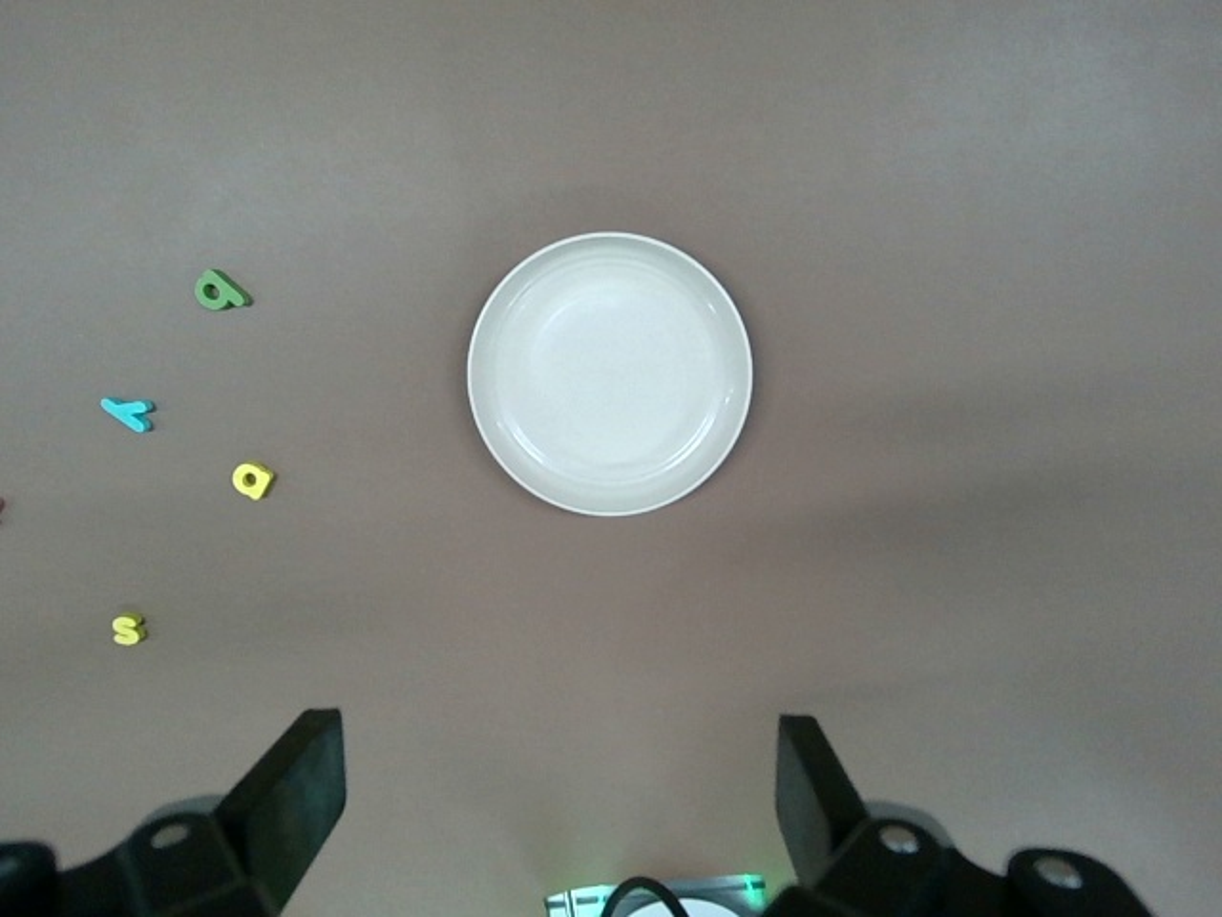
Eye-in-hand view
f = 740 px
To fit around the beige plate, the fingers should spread 20.0 centimetres.
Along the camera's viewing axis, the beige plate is 53.3 centimetres out.
